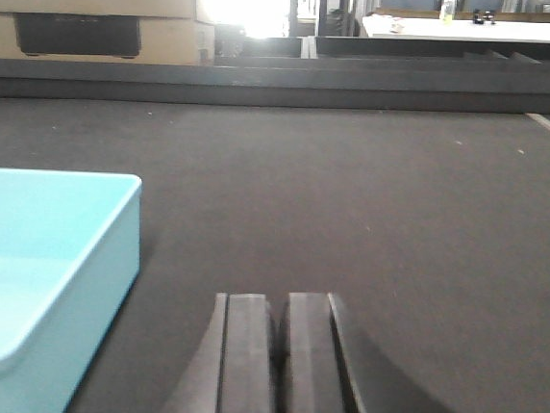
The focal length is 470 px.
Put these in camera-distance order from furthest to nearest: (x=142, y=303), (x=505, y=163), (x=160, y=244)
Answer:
(x=505, y=163)
(x=160, y=244)
(x=142, y=303)

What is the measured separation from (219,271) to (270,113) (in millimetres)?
532

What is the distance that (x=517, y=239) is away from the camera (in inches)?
21.86

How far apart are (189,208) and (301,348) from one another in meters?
0.525

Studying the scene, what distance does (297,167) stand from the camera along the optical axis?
725 mm

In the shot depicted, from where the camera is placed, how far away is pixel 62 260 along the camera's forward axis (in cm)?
48.7

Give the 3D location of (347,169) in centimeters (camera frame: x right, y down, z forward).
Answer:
(11.0, -5.5, 72.1)

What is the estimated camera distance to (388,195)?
25.56 inches

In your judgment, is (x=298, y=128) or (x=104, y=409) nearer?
(x=104, y=409)

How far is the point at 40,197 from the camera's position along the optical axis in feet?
1.510

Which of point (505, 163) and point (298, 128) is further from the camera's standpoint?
point (298, 128)

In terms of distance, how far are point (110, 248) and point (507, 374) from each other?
328 millimetres

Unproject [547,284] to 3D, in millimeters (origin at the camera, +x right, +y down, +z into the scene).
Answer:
(271, 77, 481)

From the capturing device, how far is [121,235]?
41.2 centimetres

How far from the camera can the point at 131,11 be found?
93.7 cm

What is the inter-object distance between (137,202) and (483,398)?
329mm

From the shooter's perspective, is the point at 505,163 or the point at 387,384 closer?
the point at 387,384

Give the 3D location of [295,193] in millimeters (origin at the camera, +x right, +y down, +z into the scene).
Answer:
(28, -17, 647)

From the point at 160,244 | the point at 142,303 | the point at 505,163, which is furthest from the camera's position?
the point at 505,163

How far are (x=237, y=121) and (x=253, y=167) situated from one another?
0.219m

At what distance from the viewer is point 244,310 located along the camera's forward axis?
0.105m

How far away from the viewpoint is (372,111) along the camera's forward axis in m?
0.984
